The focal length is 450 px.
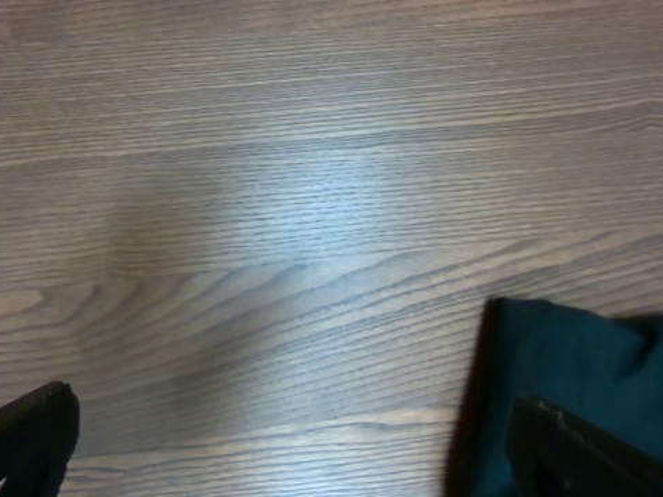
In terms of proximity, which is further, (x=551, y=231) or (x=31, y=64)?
(x=551, y=231)

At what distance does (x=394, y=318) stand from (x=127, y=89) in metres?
0.26

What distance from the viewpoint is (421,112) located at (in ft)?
1.15

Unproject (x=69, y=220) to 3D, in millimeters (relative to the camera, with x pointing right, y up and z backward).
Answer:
(-184, 20, -300)

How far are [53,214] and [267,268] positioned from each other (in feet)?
0.51

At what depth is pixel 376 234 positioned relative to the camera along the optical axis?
344 millimetres

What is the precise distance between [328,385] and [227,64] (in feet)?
0.82

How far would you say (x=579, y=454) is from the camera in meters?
0.07

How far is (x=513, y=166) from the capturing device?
1.202ft

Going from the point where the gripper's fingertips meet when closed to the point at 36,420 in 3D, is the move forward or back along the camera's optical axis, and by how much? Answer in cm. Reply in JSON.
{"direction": "back", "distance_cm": 1.8}

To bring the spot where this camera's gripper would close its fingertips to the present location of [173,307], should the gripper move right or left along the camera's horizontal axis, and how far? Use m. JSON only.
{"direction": "left", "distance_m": 0.105}

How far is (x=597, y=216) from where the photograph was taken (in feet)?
1.25

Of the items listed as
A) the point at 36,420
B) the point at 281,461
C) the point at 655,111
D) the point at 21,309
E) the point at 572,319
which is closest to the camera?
the point at 36,420

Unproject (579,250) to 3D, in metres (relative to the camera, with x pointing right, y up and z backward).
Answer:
(0.200, -0.002, -0.378)

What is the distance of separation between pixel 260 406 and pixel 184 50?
10.46 inches

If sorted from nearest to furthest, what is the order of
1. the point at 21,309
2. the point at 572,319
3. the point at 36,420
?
the point at 36,420
the point at 21,309
the point at 572,319

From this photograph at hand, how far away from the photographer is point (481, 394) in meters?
0.36

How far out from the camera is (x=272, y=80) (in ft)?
1.08

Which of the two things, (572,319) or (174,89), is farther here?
(572,319)

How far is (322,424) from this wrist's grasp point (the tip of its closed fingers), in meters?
0.26

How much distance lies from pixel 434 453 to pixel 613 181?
10.39 inches

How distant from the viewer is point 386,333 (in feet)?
1.14

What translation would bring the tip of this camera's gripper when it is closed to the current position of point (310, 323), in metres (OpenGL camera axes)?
(-0.008, -0.022, -0.240)

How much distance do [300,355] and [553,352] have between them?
19.3cm

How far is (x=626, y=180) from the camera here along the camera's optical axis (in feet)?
1.27

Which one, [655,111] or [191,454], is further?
[655,111]

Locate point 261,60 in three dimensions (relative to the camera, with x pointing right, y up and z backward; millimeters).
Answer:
(-52, 139, -326)
